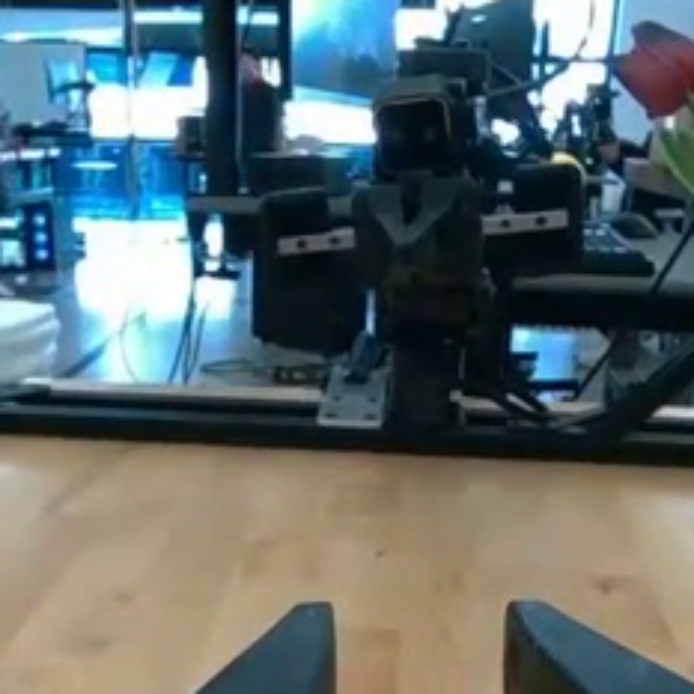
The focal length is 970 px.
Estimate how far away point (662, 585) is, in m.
0.552
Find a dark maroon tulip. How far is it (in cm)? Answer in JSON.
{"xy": [665, 67], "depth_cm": 50.1}
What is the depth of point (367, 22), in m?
1.352
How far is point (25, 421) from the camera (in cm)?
78.6
